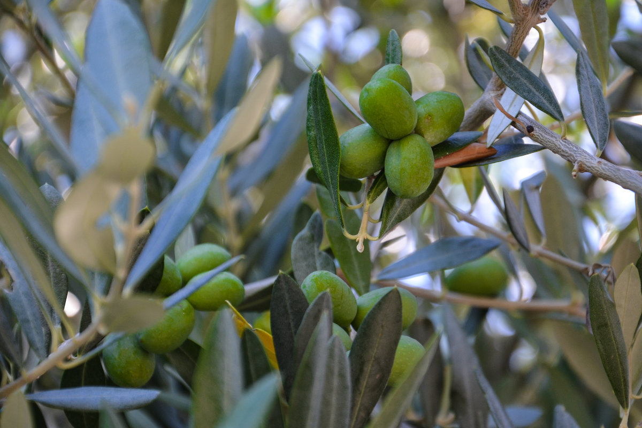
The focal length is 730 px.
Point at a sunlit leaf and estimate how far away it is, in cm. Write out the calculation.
Position in the image: (609, 338)
Endpoints: (594, 274), (626, 408)
Span in the image = √((626 − 594)² + (408 − 274)²) = 138 px
Actual span ≈ 4.7 cm
Depth = focal length × actual span ÷ span in the image = 730 × 4.7 ÷ 138 = 24.9 cm
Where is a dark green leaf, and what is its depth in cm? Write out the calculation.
Position in the image: (180, 203)
Endpoints: (128, 289), (233, 113)
Span in the image = √((233 − 128)² + (289 − 113)²) = 205 px
Actual span ≈ 6.0 cm
Depth = focal length × actual span ÷ span in the image = 730 × 6.0 ÷ 205 = 21.4 cm
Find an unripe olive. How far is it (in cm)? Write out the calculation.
Position in the image: (410, 166)
Endpoints: (405, 197), (413, 134)
Span in the image = √((413 − 405)² + (197 − 134)²) = 64 px
Actual span ≈ 2.0 cm
Depth = focal length × actual span ÷ span in the image = 730 × 2.0 ÷ 64 = 22.8 cm
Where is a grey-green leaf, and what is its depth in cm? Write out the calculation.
Position in the image: (324, 140)
Endpoints: (312, 73), (342, 227)
Span in the image = √((342 − 312)² + (227 − 73)²) = 157 px
Actual span ≈ 5.1 cm
Depth = focal length × actual span ÷ span in the image = 730 × 5.1 ÷ 157 = 23.7 cm
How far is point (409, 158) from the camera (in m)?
0.228
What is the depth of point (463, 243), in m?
0.324
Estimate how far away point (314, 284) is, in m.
0.241
